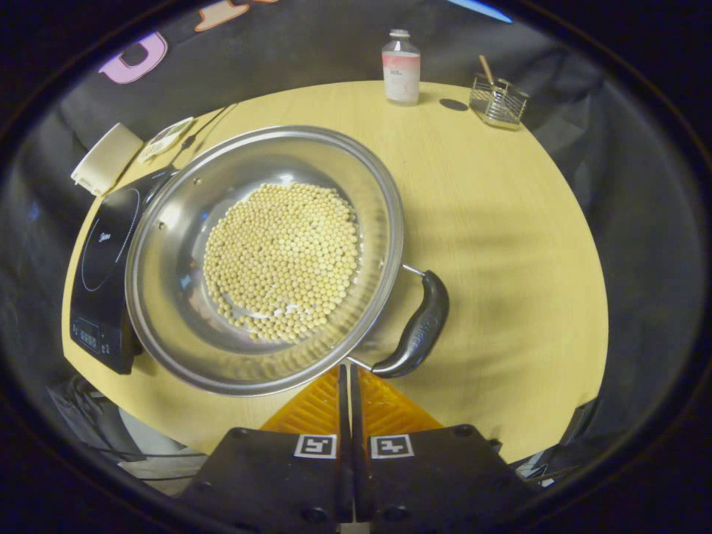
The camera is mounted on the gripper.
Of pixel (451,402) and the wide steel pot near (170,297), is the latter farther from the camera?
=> Yes.
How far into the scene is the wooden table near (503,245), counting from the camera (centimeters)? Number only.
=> 22.7
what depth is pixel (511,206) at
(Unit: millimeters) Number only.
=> 244
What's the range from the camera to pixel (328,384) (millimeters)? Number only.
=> 113
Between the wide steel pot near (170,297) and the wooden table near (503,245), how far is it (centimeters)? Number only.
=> 37.9
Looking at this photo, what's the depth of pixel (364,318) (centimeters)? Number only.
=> 14.3
